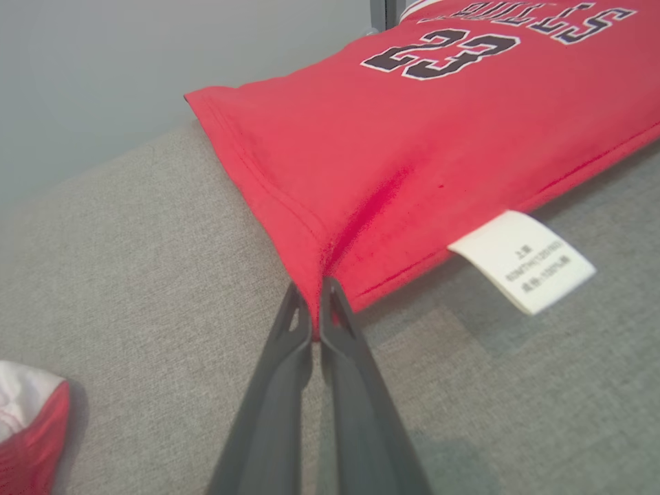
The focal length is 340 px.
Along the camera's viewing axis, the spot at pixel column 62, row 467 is 12.9 cm out.
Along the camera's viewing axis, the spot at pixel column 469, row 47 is 24.1 cm out.
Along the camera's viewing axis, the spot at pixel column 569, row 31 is 22.1 cm out.
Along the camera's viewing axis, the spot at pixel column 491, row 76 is 20.2 cm out.
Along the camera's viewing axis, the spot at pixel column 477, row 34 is 25.2 cm out.
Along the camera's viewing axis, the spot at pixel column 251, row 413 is 6.0 cm out.
